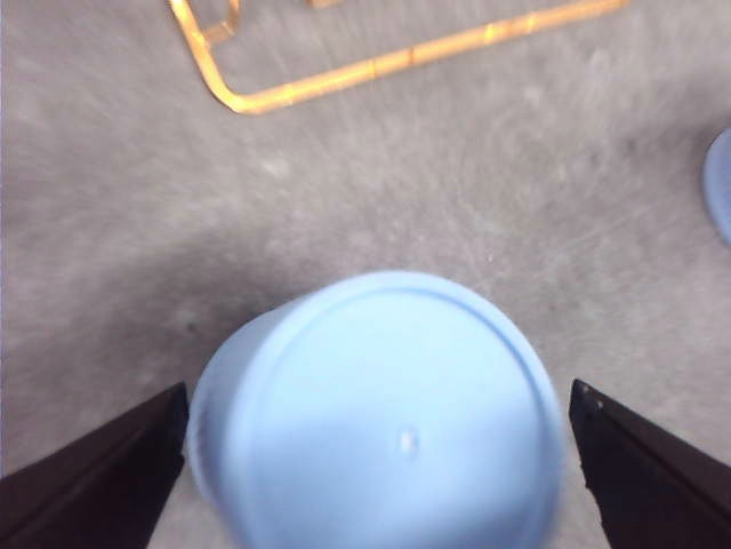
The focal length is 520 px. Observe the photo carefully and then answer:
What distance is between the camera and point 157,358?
18.0 centimetres

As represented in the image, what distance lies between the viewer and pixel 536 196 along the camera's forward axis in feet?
0.764

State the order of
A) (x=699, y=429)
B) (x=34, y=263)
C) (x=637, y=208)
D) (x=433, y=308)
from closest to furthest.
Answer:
(x=433, y=308)
(x=34, y=263)
(x=699, y=429)
(x=637, y=208)

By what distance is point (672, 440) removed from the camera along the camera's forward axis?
96 mm

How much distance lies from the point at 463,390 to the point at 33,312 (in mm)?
156

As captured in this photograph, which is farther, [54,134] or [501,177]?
[501,177]

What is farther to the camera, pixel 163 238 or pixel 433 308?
pixel 163 238

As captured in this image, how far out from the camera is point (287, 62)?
0.218 metres

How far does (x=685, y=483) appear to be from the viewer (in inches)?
3.27

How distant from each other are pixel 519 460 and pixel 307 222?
0.137m

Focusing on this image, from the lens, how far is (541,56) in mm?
252

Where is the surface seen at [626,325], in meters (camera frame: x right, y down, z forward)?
(0.107, 0.023, 0.228)

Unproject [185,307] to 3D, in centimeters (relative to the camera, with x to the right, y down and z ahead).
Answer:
(-7.0, 1.2, 18.6)

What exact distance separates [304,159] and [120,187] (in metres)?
0.069

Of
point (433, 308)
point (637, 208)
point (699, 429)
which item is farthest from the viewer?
point (637, 208)

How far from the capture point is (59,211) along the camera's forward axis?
184 mm

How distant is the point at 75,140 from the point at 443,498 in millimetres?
183

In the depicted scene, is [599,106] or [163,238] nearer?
[163,238]

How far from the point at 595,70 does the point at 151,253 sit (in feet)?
0.729

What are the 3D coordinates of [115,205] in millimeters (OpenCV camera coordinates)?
(-96, -25, 189)

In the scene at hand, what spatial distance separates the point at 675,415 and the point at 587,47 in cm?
17.9

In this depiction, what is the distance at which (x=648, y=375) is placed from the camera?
8.82 inches

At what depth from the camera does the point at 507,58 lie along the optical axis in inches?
9.72
